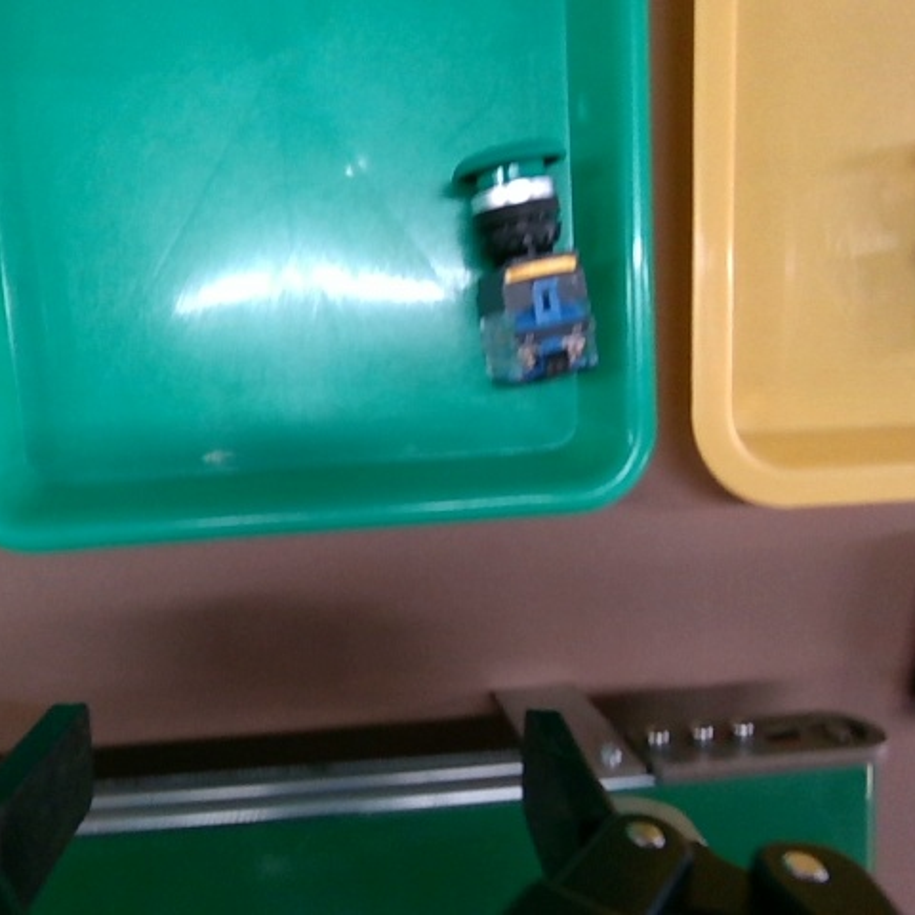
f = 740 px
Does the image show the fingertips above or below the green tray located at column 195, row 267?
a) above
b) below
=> b)
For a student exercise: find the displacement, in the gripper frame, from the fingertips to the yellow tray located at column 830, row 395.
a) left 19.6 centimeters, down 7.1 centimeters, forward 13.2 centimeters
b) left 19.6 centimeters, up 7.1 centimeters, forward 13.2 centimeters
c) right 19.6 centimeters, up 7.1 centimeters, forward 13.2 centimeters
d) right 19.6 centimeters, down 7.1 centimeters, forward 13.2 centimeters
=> c)
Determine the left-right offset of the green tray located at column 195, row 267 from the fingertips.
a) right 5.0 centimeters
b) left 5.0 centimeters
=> b)
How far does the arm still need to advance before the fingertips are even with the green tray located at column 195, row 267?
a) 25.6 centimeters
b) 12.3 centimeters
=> b)
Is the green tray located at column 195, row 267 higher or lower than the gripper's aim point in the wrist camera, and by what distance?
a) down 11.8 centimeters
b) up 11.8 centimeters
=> b)
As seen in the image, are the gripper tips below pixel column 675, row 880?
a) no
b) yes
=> a)
